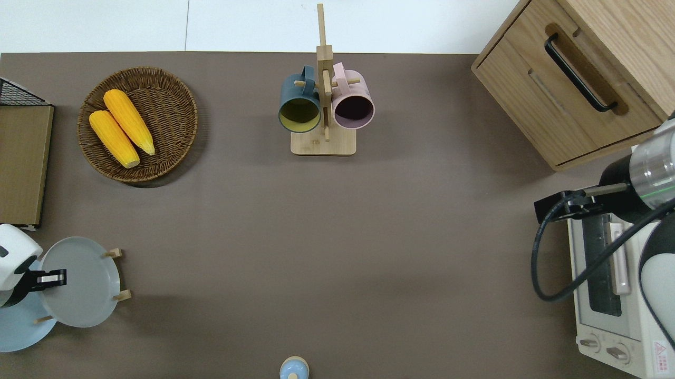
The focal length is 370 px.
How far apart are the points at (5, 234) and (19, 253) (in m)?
0.04
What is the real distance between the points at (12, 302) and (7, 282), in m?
0.08
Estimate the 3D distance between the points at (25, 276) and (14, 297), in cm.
3.2
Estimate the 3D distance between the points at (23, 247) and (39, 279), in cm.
10.9
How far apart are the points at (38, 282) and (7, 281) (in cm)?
9.9
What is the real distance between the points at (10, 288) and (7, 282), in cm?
1.3
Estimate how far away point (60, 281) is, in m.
0.61
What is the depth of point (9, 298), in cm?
53.5
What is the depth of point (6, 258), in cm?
50.3
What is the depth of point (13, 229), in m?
0.52
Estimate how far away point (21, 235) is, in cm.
52.1
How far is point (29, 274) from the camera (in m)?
0.57
